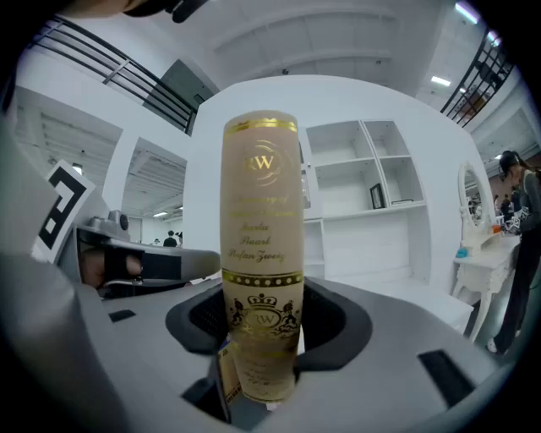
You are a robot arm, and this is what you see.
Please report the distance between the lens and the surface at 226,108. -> I'd say 156.9 cm.
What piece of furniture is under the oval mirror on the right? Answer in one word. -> Table
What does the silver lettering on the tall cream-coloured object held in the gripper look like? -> The lettering on the cream-coloured object is gold, not silver, and includes a large W in a circular emblem.
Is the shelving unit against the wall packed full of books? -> No, the shelving unit is mostly empty.
